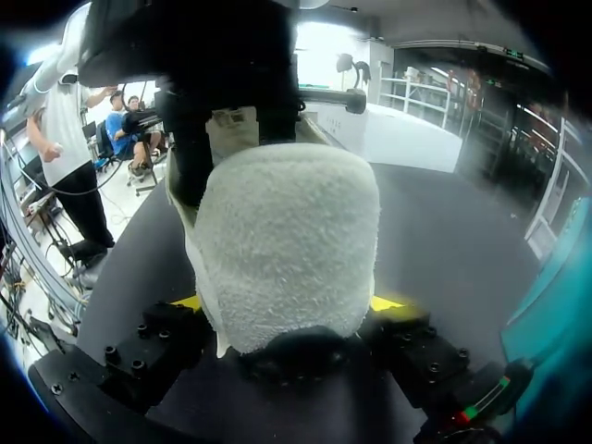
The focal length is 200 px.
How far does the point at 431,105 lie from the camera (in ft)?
7.633

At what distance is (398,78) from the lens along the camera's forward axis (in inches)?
121.87

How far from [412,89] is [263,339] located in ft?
15.201

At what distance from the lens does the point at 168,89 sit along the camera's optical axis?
64 mm

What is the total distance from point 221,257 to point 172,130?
2.99 inches

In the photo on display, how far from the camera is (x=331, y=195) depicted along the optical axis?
0.057 metres

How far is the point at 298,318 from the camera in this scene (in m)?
0.062

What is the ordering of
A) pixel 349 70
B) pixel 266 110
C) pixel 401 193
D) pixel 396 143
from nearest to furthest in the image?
pixel 266 110 < pixel 401 193 < pixel 396 143 < pixel 349 70

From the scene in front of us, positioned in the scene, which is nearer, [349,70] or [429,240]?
[429,240]

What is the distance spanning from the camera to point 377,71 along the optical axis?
331.6cm

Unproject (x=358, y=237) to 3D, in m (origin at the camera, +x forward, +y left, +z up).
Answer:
(0.062, -0.023, -0.004)

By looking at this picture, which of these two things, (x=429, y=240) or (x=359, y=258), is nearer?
(x=359, y=258)

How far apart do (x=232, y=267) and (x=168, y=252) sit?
0.473ft

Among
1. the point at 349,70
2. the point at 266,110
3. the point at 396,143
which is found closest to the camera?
the point at 266,110

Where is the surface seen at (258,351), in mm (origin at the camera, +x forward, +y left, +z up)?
(62, 12, -48)

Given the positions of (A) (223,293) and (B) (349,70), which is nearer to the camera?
(A) (223,293)

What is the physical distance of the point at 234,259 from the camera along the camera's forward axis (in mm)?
60

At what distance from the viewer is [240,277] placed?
61 mm

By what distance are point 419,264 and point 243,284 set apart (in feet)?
0.555

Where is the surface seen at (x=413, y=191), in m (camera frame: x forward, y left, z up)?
(0.264, -0.197, 0.054)

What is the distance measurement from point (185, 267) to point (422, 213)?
28.3cm

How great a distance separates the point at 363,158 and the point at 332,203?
12.90 inches

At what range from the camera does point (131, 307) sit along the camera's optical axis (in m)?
0.114
